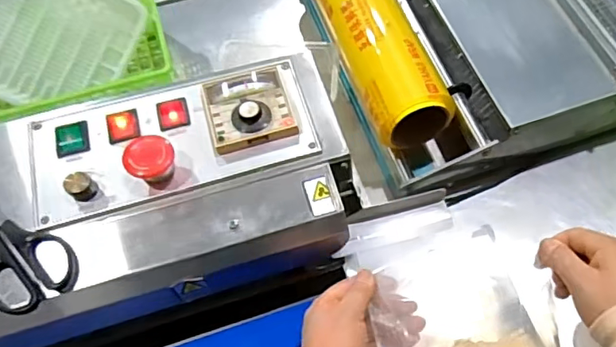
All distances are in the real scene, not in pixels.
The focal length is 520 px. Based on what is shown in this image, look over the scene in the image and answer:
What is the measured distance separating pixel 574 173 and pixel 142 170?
1.865 feet

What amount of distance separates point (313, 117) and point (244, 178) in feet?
0.267

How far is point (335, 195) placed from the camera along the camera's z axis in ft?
1.440

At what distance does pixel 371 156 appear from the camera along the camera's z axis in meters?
0.746

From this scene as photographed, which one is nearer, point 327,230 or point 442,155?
point 327,230

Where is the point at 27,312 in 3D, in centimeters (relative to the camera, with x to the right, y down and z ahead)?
(-19.8, 10.1, 41.4)

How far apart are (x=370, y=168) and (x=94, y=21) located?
44.0 cm

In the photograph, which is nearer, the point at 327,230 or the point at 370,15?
the point at 327,230

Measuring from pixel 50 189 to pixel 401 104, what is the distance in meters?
0.374

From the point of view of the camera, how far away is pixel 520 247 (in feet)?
1.681

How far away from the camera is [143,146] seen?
44.2 cm

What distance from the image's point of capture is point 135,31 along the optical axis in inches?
31.92

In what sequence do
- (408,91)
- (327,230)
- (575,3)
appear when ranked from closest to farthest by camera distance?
(327,230) → (408,91) → (575,3)

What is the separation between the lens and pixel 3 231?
443mm

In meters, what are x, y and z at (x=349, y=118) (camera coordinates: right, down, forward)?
(0.065, -0.080, 0.773)

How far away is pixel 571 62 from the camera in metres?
0.653

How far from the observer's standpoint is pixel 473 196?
2.293 feet

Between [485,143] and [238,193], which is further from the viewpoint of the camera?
[485,143]

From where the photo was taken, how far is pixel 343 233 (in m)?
0.450

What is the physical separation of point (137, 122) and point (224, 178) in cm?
9.7

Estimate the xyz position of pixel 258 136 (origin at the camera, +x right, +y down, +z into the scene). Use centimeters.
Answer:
(-3.9, -3.1, 46.1)

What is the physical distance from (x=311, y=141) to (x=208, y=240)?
0.386ft

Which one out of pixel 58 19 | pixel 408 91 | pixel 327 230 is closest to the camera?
pixel 327 230
